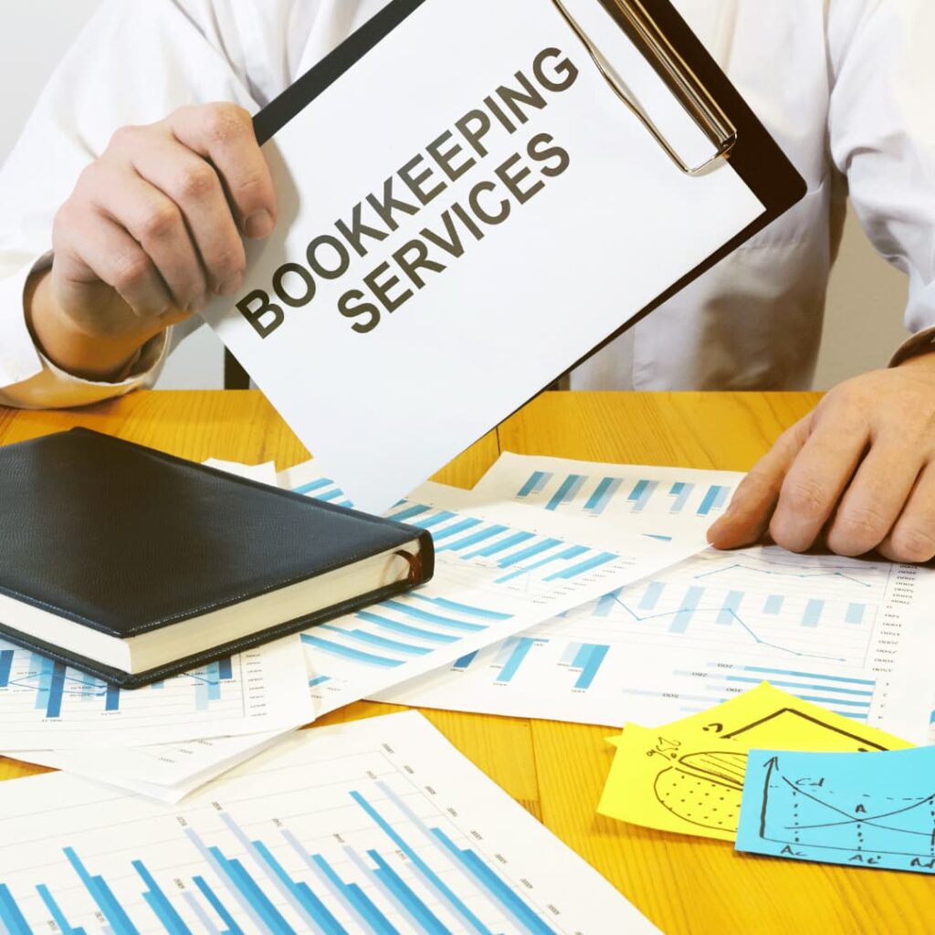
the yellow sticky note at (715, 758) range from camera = 62 cm
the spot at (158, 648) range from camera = 66 cm
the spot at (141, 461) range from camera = 81 cm
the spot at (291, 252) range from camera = 82 cm
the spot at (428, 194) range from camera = 80 cm
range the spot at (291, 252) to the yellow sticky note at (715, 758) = 32 cm
